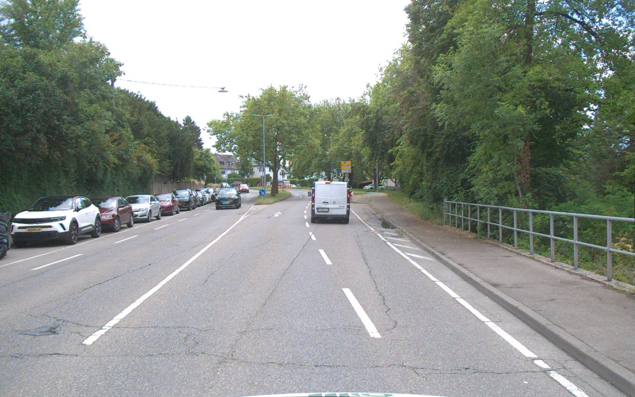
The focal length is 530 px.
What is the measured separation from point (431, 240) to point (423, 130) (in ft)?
26.0

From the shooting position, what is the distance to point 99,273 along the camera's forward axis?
1031 cm

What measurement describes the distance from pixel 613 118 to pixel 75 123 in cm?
2057

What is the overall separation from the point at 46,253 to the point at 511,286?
11973 mm

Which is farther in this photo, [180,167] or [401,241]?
[180,167]

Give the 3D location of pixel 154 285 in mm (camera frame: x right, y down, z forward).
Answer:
(-2805, 1429, 8911)

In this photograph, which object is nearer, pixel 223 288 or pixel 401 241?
pixel 223 288

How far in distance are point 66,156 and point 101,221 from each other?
3968 millimetres

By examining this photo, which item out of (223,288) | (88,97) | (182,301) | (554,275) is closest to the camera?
(182,301)

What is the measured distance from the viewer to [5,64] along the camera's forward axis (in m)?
21.7

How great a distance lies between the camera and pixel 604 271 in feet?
30.9

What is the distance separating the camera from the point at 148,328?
617 cm

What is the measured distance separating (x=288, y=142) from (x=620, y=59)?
1881 inches

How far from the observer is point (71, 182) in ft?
87.4

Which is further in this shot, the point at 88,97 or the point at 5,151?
the point at 88,97

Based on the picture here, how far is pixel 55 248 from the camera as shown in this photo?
16.0 metres

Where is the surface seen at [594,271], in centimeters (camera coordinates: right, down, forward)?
(487, 130, 958)

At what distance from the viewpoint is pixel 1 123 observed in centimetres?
1955

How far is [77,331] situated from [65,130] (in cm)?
1729

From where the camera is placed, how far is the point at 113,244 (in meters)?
16.7

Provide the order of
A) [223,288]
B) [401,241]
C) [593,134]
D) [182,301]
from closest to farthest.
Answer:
1. [182,301]
2. [223,288]
3. [401,241]
4. [593,134]

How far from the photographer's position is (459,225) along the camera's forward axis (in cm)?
2308

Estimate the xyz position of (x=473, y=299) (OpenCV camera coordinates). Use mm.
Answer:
(2270, 1494, 8032)
